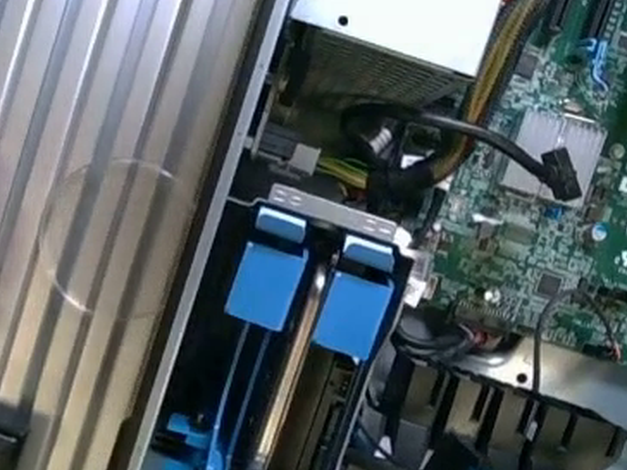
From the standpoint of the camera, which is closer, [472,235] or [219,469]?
[219,469]

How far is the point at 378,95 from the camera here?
0.29 meters

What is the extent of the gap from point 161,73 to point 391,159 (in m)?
0.14

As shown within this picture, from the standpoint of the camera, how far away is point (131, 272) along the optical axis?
385 mm

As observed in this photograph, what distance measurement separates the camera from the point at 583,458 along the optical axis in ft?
1.01

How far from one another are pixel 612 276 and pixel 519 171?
0.08m

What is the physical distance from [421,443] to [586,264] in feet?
0.49

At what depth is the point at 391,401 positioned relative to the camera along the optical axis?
310mm

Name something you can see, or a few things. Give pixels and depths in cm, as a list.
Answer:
- ribbed case panel (49, 83): 37.6 cm

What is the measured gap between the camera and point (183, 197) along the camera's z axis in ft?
1.26

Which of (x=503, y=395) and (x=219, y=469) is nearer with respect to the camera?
(x=219, y=469)

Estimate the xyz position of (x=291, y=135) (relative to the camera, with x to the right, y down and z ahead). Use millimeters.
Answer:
(-8, -35, 242)

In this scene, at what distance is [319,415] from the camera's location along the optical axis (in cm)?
23.9

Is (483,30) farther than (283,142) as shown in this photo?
No

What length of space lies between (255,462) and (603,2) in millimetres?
289

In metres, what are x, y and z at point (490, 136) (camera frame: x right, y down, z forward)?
(0.071, -0.040, 0.287)

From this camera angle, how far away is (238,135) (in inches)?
8.37

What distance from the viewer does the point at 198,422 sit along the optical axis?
0.27 meters
